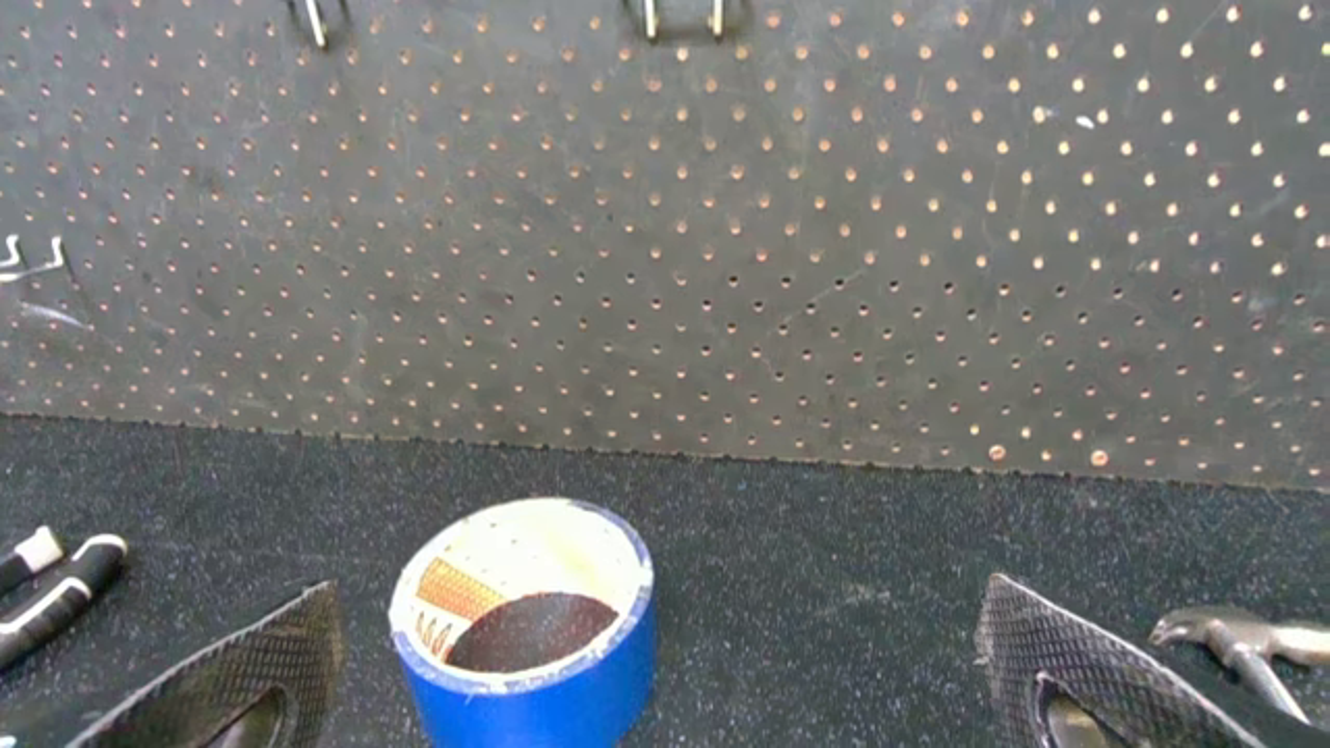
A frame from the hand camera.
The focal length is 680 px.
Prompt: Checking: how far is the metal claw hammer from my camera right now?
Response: About 25.6 cm

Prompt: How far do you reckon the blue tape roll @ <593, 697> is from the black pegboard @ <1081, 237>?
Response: About 28.2 cm

